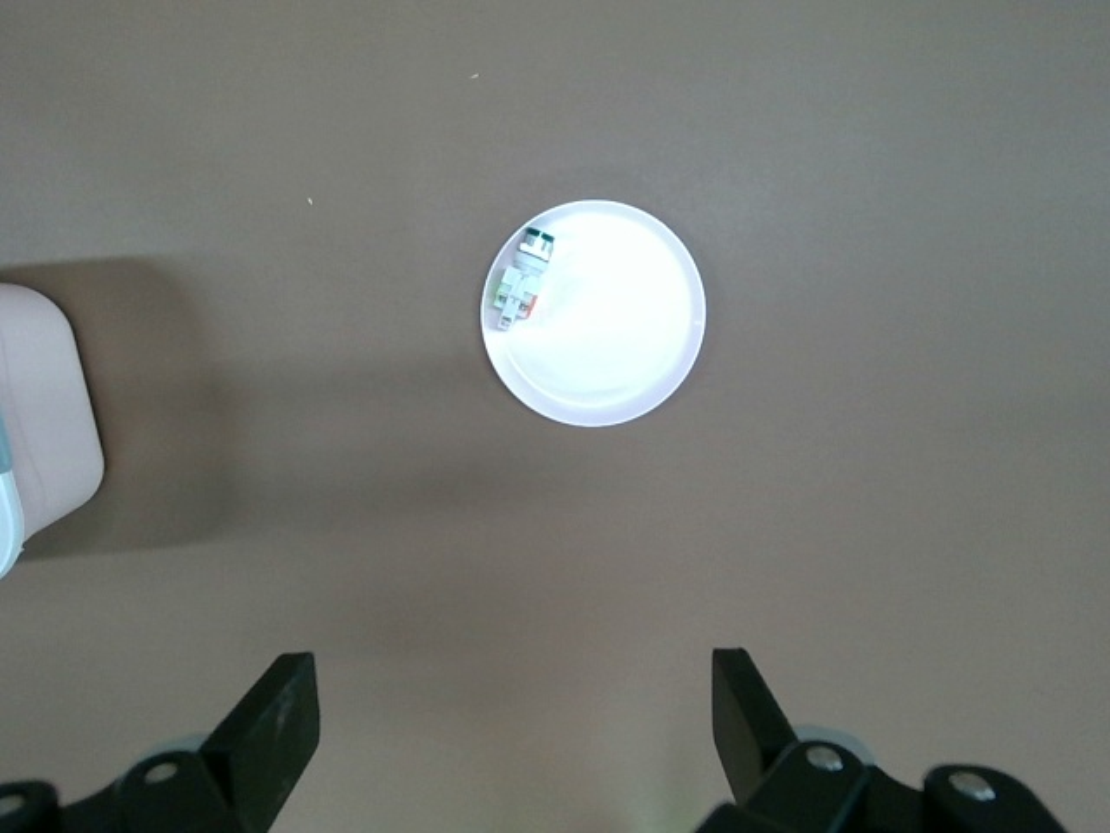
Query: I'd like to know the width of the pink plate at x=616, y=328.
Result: Approx. 184 mm
